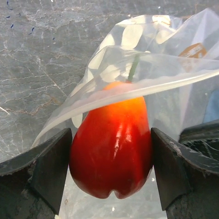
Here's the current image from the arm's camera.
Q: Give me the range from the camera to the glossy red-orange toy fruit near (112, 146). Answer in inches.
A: 4.4 inches
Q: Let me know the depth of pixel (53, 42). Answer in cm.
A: 28.3 centimetres
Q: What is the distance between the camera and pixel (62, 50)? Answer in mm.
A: 288 millimetres
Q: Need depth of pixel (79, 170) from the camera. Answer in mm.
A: 115 millimetres
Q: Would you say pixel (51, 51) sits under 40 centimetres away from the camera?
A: Yes
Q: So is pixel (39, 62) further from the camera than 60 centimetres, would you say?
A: No
